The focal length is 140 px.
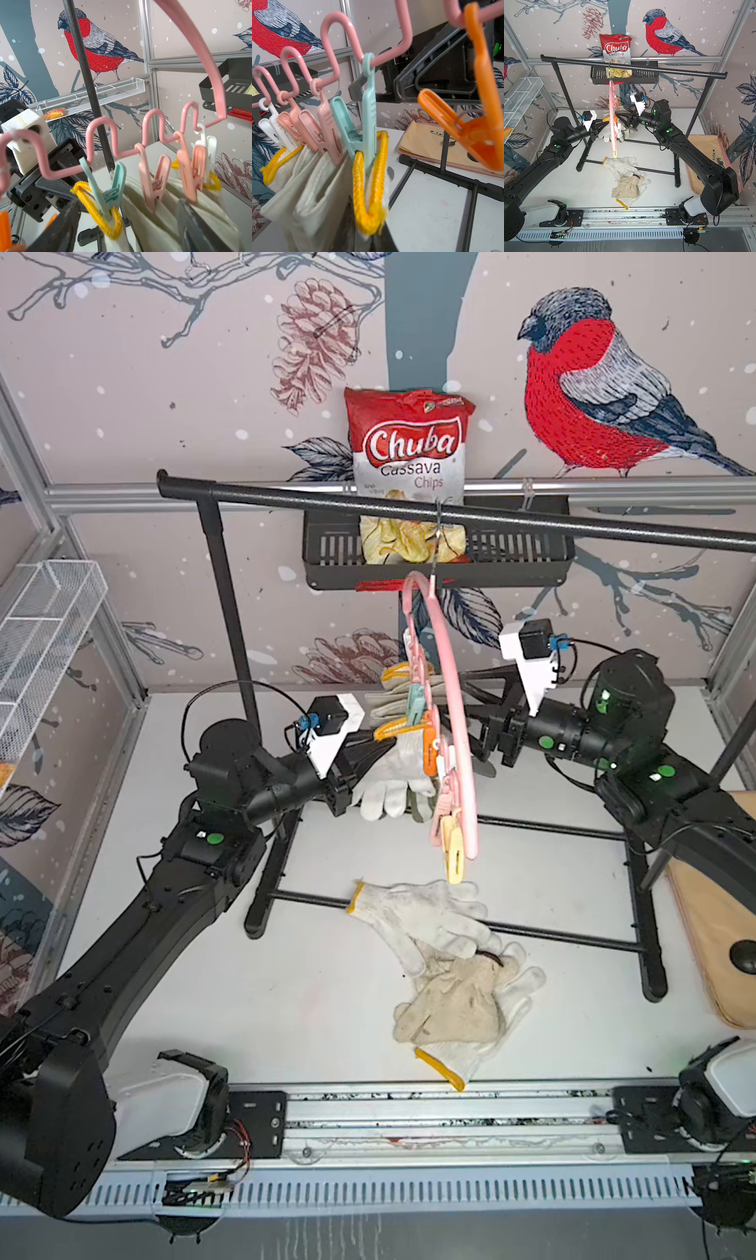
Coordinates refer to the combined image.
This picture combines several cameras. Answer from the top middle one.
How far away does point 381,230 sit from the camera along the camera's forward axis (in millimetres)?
67

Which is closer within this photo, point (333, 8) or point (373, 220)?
point (373, 220)

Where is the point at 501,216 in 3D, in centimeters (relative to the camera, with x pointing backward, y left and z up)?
(-41.2, -31.2, -21.7)

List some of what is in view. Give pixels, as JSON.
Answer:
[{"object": "teal peg", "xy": [369, 113]}, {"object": "knitted glove", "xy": [359, 192]}]

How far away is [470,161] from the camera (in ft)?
1.850

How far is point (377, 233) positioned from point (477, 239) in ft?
1.421

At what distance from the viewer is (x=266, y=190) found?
17.65 inches

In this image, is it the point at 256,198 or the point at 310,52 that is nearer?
the point at 256,198

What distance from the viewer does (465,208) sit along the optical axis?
1.424ft

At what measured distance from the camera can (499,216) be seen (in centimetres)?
41.1

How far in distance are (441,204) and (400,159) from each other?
0.197 meters

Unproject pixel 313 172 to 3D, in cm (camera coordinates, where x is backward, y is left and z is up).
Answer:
(-11.6, 5.5, -3.7)

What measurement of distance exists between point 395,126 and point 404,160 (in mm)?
337

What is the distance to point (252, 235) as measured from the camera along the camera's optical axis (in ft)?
1.345

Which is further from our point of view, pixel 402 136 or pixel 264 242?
pixel 402 136

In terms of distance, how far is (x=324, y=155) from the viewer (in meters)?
0.123

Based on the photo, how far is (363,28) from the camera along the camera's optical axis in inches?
27.41

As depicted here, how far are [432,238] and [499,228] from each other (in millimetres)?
161
